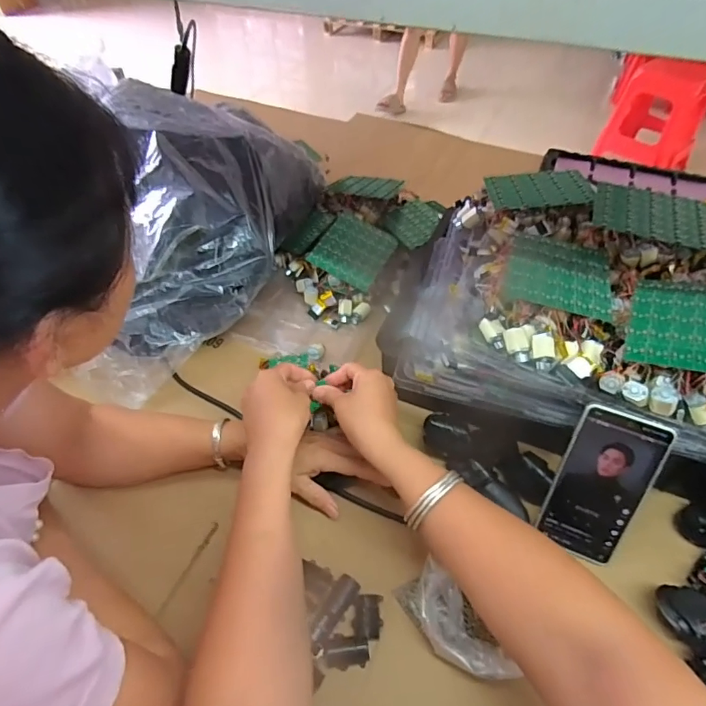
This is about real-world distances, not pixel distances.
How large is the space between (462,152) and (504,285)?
714mm

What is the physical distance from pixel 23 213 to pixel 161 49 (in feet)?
3.51

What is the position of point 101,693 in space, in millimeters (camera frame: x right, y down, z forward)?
(-145, 197, 271)

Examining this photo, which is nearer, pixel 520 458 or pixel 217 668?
pixel 217 668

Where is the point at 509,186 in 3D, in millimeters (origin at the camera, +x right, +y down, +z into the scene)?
(213, -226, 637)

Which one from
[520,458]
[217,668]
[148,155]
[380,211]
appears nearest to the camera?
[217,668]

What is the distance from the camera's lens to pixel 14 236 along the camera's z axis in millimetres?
220

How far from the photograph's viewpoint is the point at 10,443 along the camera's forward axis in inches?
18.04

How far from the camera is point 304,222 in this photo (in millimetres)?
795

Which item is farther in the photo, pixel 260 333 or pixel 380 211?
pixel 380 211

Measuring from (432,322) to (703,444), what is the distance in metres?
0.29

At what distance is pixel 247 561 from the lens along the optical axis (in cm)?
37.7

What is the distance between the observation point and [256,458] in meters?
0.43

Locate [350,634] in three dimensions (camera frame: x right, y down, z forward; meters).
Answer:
(-0.002, 0.264, 0.441)

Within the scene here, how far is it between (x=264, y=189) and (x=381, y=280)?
224mm

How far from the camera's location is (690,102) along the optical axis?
2.13 m

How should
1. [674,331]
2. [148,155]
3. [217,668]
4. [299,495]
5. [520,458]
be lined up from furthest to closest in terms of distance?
[148,155], [520,458], [299,495], [674,331], [217,668]

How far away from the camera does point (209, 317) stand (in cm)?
64.9

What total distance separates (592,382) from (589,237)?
0.679 feet

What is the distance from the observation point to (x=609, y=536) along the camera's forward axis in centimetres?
47.3

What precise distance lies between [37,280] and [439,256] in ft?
1.66

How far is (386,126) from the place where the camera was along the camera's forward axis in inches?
45.56

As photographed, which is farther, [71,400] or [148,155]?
[148,155]
